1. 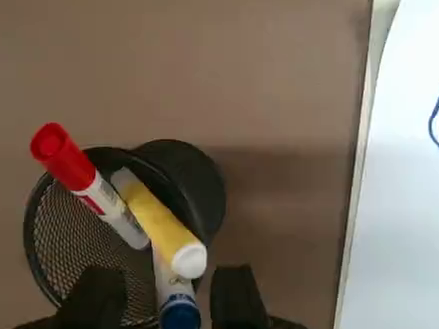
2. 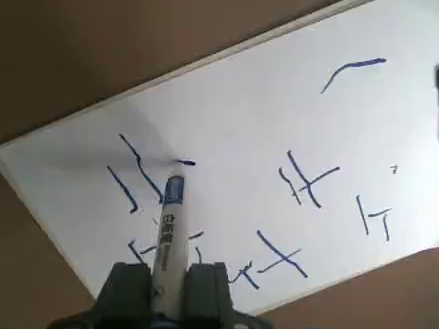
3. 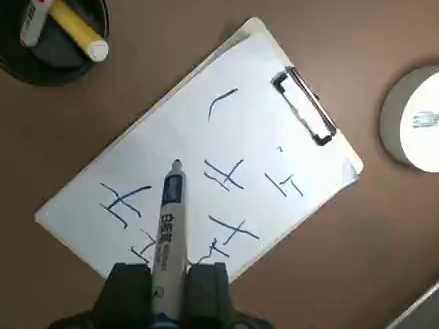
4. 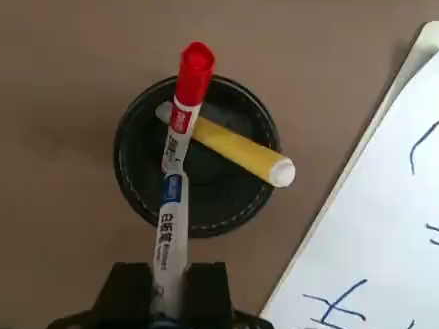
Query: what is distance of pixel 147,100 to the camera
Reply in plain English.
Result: About 8.0 inches from the camera.
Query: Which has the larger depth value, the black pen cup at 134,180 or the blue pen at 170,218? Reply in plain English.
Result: It would be the black pen cup.
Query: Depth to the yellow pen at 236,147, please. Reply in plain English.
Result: 8.0 inches, roughly.
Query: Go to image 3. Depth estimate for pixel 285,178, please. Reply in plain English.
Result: Depth: 17.5 inches.
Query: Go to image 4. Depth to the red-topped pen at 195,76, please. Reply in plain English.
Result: It's roughly 6.7 inches from the lens.
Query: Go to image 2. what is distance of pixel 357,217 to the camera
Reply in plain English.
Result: Somewhere near 12.0 inches.
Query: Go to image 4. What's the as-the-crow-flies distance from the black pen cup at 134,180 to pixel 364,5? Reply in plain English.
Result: Somewhere around 8.2 inches.
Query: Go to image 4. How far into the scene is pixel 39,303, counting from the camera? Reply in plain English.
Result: 12.8 inches or so.
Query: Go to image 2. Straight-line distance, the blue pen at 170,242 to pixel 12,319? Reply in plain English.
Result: Around 8.2 inches, point to point.
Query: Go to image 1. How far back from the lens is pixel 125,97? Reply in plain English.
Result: Close to 10.3 inches.
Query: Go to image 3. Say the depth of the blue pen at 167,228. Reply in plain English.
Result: The blue pen at 167,228 sits about 6.5 inches away.
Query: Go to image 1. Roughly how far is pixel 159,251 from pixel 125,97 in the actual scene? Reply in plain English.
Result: That's roughly 5.5 inches.
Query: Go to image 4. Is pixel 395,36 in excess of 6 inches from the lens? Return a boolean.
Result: True
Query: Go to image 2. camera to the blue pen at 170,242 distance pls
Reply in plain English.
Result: Roughly 6.1 inches.
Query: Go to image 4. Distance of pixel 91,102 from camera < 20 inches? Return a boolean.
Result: True
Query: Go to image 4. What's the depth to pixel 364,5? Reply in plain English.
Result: Close to 11.1 inches.
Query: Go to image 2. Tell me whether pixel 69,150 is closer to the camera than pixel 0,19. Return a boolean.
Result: False
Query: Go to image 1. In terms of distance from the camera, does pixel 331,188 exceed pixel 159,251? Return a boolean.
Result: True
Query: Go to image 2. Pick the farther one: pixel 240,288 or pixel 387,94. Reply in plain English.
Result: Pixel 240,288.
